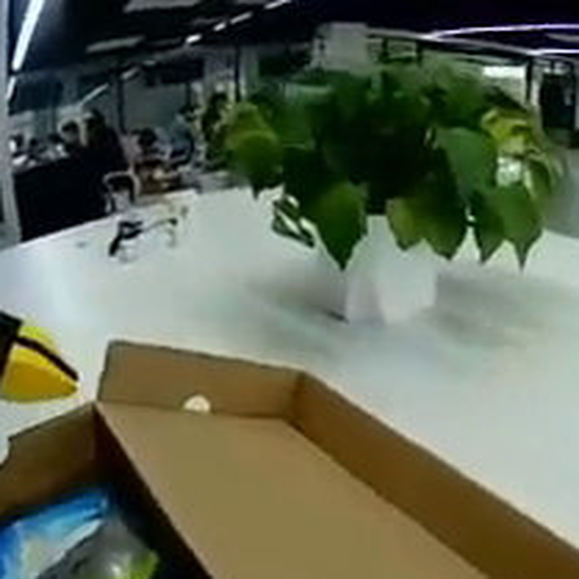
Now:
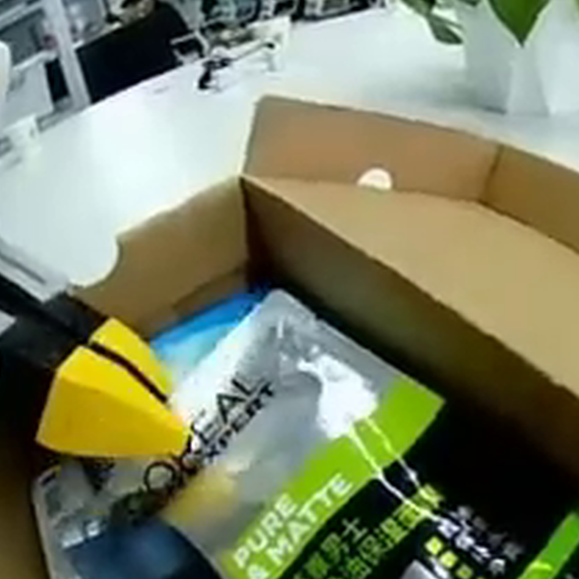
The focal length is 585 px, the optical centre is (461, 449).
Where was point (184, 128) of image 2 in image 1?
[88, 298]
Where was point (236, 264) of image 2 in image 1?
[89, 460]
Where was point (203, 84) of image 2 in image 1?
[113, 250]
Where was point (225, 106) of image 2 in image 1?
[126, 279]
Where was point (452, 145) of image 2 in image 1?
[259, 376]
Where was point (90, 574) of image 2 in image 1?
out of view
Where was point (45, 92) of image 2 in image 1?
out of view
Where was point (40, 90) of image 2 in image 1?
out of view
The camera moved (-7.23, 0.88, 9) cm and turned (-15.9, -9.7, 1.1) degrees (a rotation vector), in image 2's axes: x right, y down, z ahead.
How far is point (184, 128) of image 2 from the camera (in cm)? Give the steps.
Match in image 1: (88, 298)
Lens distortion: too large to triangulate
Depth ≈ 62.9 cm
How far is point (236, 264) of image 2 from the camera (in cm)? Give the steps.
Match in image 1: (89, 460)
Lens distortion: too large to triangulate
Depth ≈ 24.6 cm
